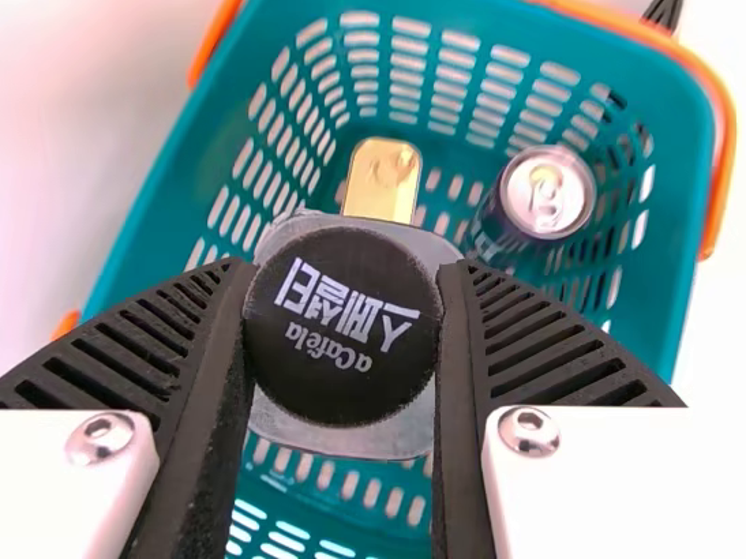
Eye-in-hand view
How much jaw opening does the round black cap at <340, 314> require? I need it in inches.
1.5 in.
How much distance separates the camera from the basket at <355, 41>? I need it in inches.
14.6 in.
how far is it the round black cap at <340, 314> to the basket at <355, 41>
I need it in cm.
30.6 cm.
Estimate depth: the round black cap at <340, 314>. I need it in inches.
4.0 in.
